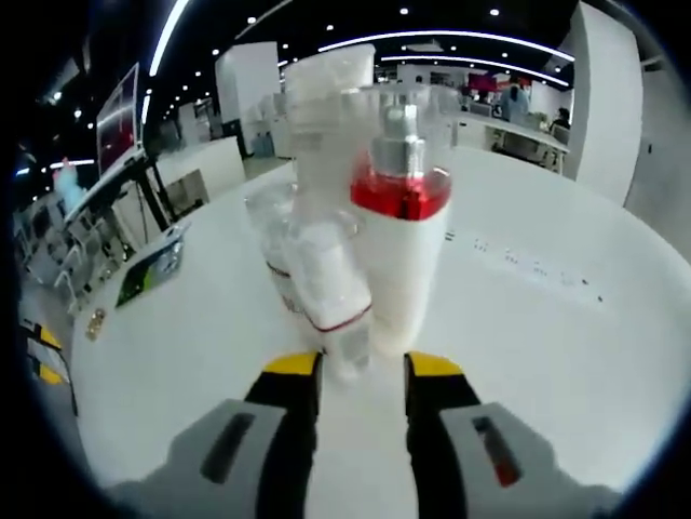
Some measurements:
Please verify whether the lens is less than 7 in from pixel (408, 138). Yes or no?
Yes.

how far away is pixel (244, 387) from the camera in this shot
Answer in inches. Tell me briefly.
5 in.

How much is the distance from pixel (408, 138) to pixel (244, 387), in inches? Tell me briefly.
Roughly 7 in in a straight line.

please estimate depth for pixel (195, 227)
Answer in inches. Answer in a sentence.
Its depth is about 13 in.

How far is pixel (347, 416) from me, looking through this camera, in inches? Tell me briefly.
5 in or so.

Determine the distance from pixel (347, 416) to pixel (315, 361). Answer in inches. Answer in a sentence.
I get 3 in.

